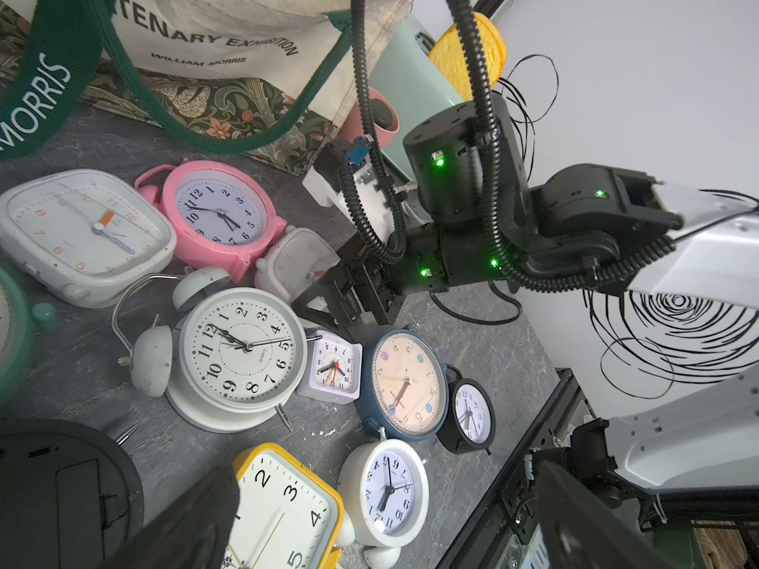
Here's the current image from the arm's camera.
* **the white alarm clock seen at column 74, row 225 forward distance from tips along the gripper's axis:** 17.7 centimeters
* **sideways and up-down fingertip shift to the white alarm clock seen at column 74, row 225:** left 23.6 centimeters, up 2.0 centimeters
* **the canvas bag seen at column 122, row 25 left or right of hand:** left
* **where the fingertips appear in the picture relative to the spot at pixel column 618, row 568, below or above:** above
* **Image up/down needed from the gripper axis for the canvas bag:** up
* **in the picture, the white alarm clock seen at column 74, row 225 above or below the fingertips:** above
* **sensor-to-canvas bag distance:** 23.2 centimeters
